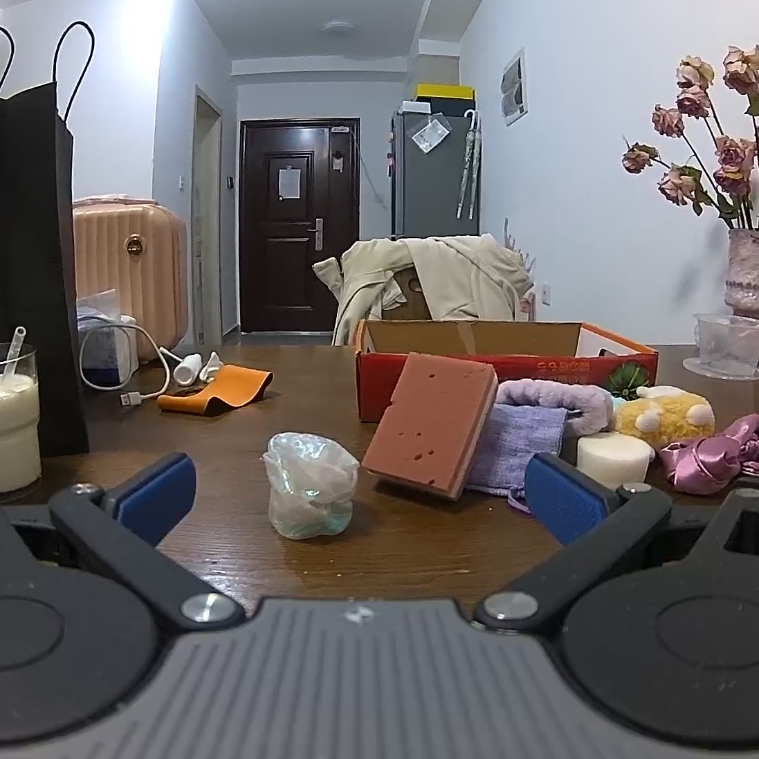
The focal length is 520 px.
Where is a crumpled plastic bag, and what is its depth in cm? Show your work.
Location: (310, 495)
Edges: (269, 488), (358, 479)
Span in the image = √((358 - 269)² + (488 - 479)²) = 89 px
Actual span ≈ 5.4 cm
Distance from the camera = focal length × actual span / span in the image = 520 × 5.4 / 89 = 31.6 cm
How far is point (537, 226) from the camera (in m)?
2.186
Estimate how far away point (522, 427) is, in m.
0.367
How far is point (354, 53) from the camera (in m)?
4.233
